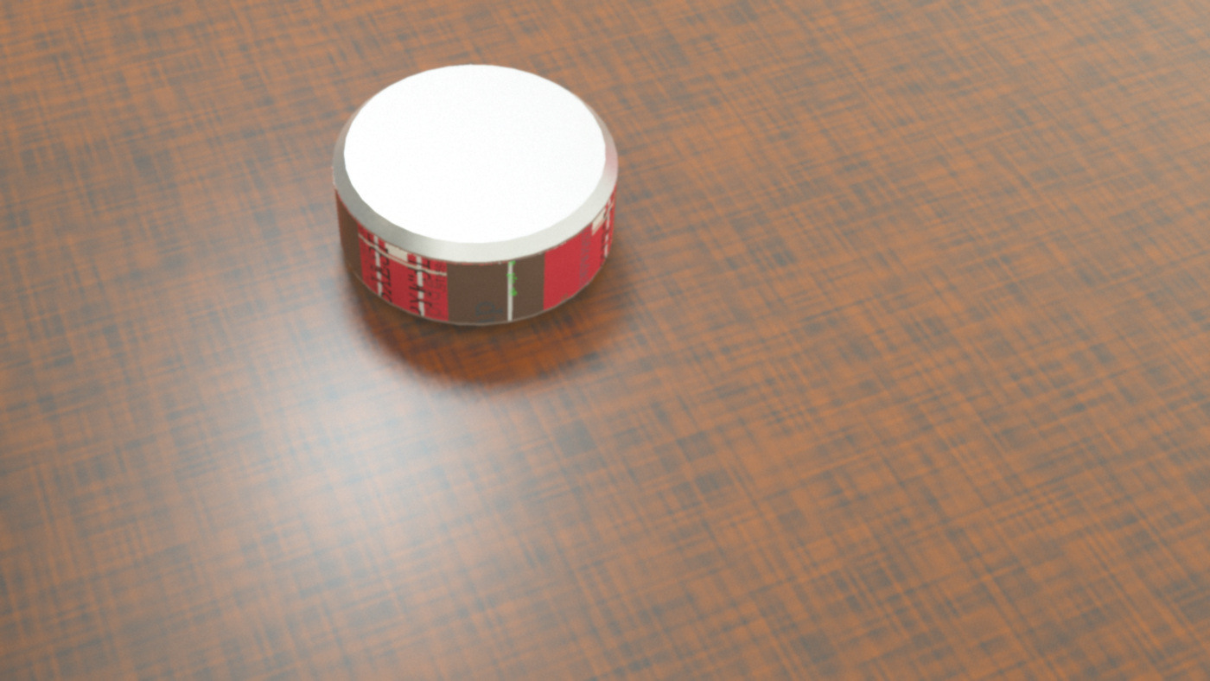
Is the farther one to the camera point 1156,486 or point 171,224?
point 171,224

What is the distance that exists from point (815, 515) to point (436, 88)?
175 millimetres

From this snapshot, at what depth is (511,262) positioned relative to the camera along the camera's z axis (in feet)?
1.529

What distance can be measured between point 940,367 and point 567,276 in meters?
0.114

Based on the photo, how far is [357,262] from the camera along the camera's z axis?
488 mm

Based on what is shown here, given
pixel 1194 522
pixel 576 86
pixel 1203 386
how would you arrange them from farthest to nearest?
pixel 576 86, pixel 1203 386, pixel 1194 522

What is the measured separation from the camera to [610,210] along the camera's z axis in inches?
19.31

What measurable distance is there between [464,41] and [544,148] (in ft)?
0.336

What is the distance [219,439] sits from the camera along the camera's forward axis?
0.457 meters

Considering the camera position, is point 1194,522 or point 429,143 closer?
point 1194,522

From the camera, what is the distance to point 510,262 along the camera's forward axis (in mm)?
466

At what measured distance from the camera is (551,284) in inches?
18.95

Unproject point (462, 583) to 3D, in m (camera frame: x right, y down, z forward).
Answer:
(-0.037, 0.064, 0.430)

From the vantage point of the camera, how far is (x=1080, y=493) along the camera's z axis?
0.459 m

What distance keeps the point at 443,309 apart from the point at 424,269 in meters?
0.017

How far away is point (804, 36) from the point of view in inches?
23.09

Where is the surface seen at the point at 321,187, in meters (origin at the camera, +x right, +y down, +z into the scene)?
(-0.091, -0.049, 0.525)
